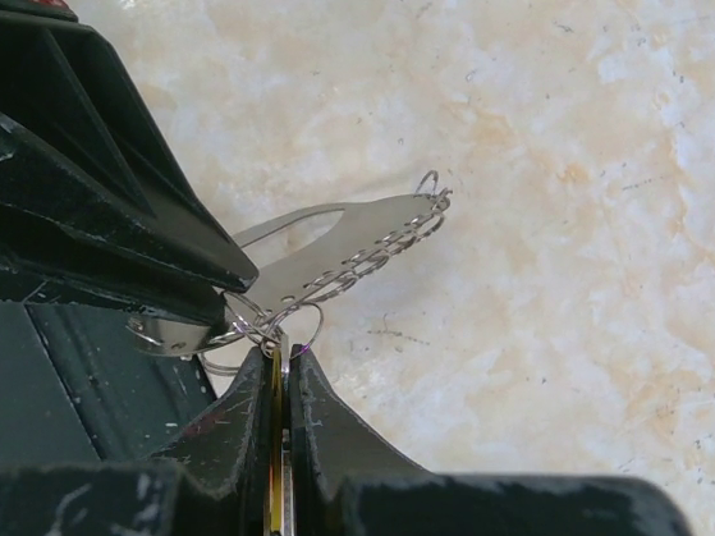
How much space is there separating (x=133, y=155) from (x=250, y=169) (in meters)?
0.125

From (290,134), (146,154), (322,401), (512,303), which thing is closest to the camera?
(322,401)

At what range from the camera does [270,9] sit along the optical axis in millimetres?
261

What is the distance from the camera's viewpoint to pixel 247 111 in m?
0.263

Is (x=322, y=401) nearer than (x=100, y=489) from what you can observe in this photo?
No

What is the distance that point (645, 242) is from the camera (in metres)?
0.297

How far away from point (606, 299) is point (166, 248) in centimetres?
24.2

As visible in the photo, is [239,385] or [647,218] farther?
[647,218]

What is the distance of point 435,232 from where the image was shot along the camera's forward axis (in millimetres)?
280

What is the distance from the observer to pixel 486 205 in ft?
0.931

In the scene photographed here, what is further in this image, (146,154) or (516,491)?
(146,154)

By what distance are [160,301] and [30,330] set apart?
151 mm

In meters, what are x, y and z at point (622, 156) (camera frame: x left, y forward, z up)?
(-0.132, 0.292, 0.056)

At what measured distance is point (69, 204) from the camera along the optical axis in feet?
0.352

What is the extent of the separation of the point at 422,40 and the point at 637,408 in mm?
219

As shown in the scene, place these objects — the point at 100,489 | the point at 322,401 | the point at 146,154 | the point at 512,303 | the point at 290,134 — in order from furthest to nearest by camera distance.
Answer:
the point at 512,303, the point at 290,134, the point at 146,154, the point at 322,401, the point at 100,489

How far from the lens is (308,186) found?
0.885 ft

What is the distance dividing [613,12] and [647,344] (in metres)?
0.168

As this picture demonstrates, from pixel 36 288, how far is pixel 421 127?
0.202m

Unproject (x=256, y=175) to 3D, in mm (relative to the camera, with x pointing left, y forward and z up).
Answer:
(49, 266, 45)

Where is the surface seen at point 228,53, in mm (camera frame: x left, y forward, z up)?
(62, 260, 102)

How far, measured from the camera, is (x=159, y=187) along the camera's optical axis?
0.465ft

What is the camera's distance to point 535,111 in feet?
0.932
